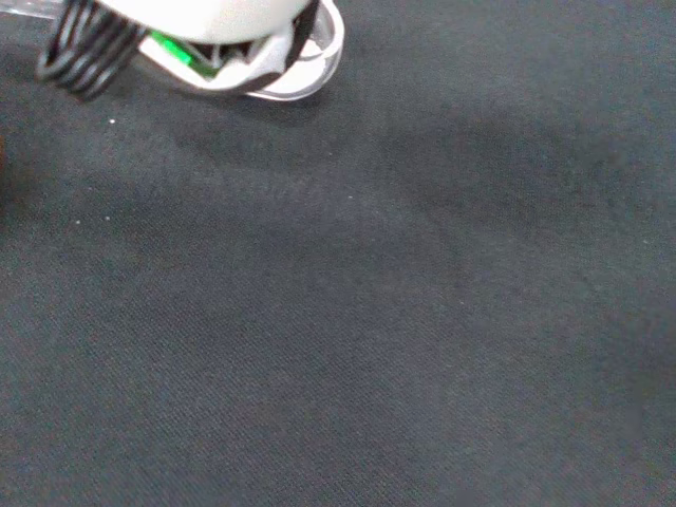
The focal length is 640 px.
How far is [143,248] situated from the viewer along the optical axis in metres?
0.160

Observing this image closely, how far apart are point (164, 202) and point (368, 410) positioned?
0.247ft

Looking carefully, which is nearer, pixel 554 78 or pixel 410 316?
pixel 410 316

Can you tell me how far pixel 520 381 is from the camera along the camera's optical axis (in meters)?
0.144

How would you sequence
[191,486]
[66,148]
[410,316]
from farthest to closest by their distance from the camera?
[66,148] → [410,316] → [191,486]

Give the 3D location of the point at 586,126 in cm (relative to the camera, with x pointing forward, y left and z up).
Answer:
(18.4, -6.9, 3.6)

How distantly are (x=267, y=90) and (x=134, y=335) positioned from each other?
0.250 ft

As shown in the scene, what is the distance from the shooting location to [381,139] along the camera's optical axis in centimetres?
18.0

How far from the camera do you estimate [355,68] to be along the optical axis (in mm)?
195

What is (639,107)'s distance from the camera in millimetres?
188

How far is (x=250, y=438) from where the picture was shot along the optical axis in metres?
0.136

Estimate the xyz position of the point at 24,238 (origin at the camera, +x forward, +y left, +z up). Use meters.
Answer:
(0.161, 0.078, 0.004)

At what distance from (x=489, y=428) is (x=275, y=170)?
8.5 centimetres

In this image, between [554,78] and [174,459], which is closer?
[174,459]

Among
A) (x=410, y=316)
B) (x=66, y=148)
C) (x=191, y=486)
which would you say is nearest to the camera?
(x=191, y=486)

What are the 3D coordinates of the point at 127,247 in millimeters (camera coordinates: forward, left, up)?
(160, 53, 2)

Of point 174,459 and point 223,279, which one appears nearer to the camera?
point 174,459

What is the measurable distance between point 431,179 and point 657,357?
0.069 metres

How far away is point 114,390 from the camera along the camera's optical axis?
0.462 ft

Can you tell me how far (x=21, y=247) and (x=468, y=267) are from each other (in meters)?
0.110

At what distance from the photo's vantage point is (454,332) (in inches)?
5.89

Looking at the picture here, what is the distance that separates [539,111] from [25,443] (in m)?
0.155

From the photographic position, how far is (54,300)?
15.2cm
